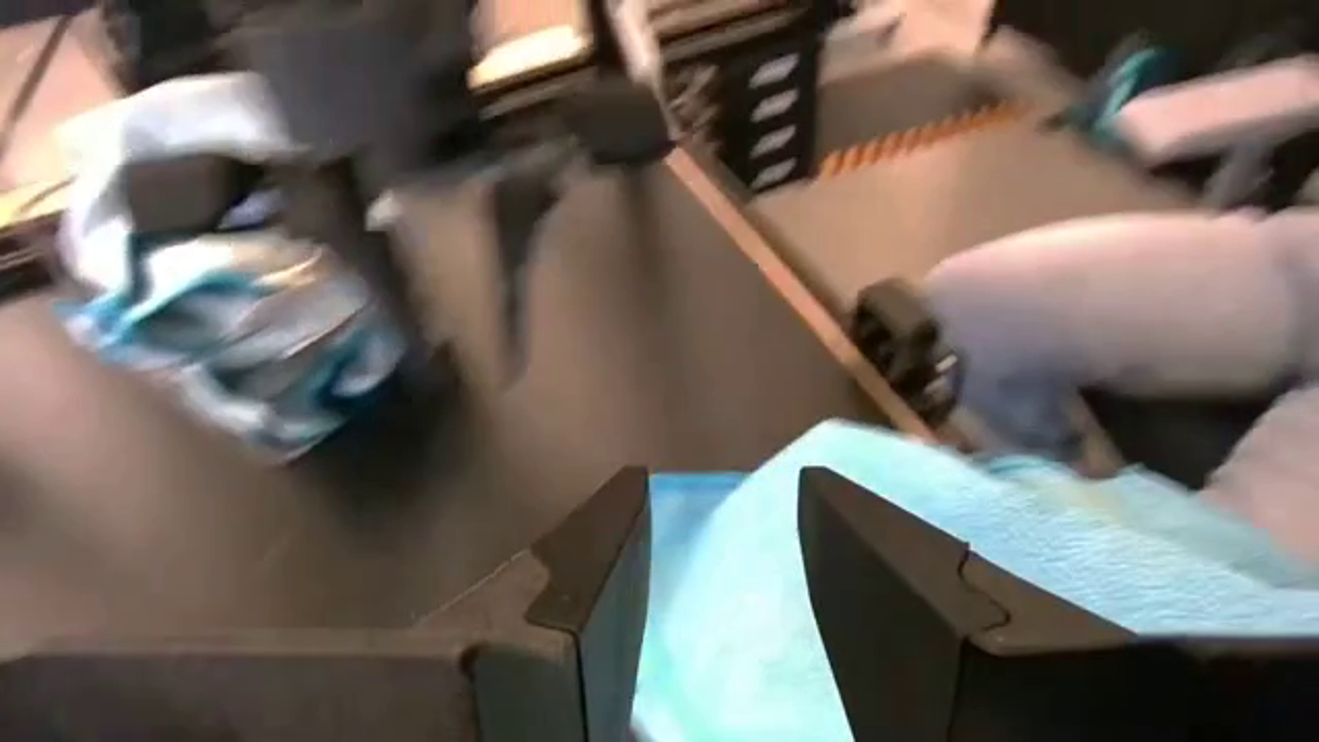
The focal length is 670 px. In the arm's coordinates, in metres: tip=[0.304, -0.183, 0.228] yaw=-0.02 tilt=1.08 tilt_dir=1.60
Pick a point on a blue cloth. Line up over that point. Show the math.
Blue cloth: pixel (720, 617)
Going straight down, the gripper lands at: (734, 668)
Offset right in the picture ≈ -0.003 m
Offset up in the picture ≈ 0.014 m
Picture right, in the arm's axes = (cos(yaw), sin(yaw)) = (cos(-0.02), sin(-0.02)) = (1.000, -0.020)
Picture up, in the arm's axes = (-sin(yaw), cos(yaw)) = (0.020, 1.000)
Move = offset right * picture right + offset up * picture up = -0.003 * (1.000, -0.020) + 0.014 * (0.020, 1.000) = (-0.003, 0.014) m
New position = tip + move = (0.304, -0.183) + (-0.003, 0.014) = (0.301, -0.169) m
Distance to move = sqrt((-0.003)^2 + 0.014^2) = 0.014 m
Lined up already (within 0.02 m)? 0.014 < 0.02, so yes
